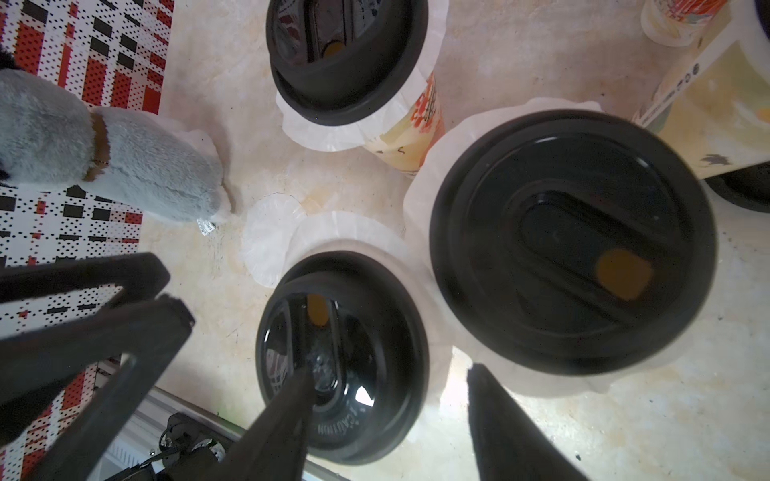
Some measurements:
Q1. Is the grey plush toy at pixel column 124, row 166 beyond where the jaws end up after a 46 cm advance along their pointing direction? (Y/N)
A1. N.

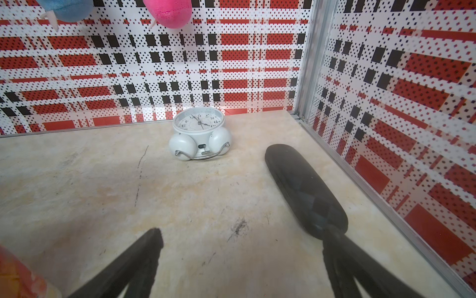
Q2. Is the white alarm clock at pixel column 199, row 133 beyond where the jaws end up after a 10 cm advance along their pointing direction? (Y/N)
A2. Y.

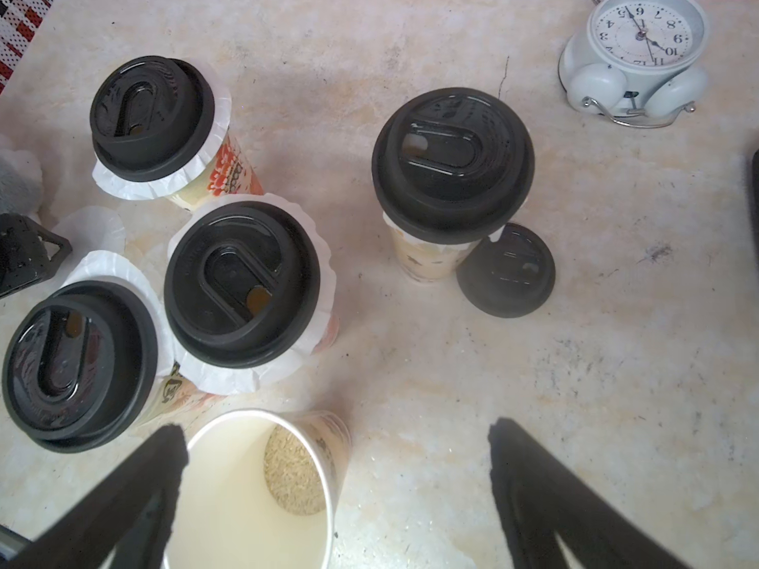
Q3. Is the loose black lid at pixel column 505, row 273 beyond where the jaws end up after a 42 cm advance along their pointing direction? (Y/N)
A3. N.

